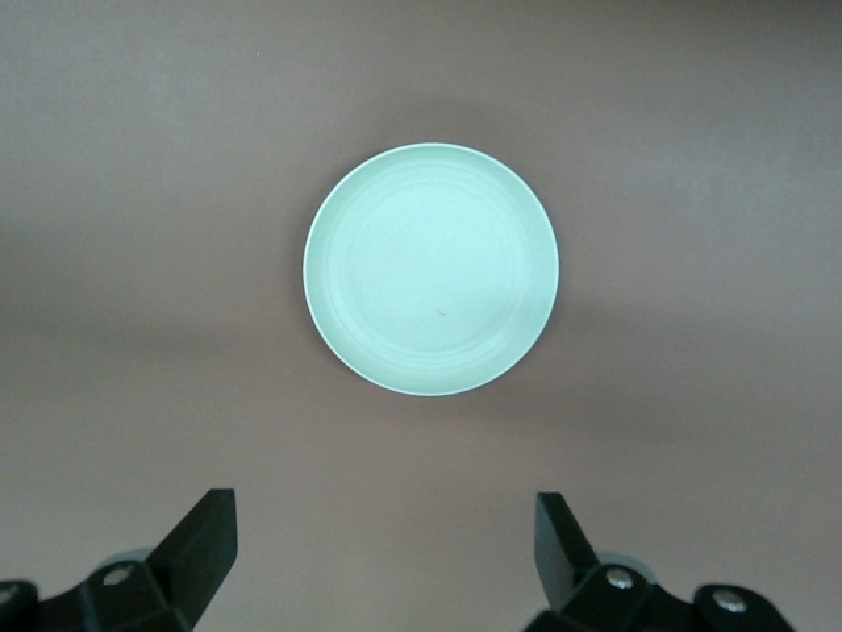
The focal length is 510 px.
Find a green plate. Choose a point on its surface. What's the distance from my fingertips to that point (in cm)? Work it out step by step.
Where the fingertips would meet: pixel (390, 503), depth ~ 16.4 cm
Green plate: pixel (430, 253), depth ~ 45.6 cm
Forward = object depth - fingertip depth = 45.6 - 16.4 = 29.2 cm
Right of the fingertips ~ 1.7 cm
Down from the fingertips ~ -11.7 cm
Straight-line distance = sqrt(forward**2 + right**2 + down**2) = sqrt(29.2**2 + 1.7**2 + (-11.7)**2) = 31.5 cm
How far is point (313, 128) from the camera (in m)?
0.44
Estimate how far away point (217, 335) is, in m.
0.48
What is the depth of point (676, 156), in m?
0.45
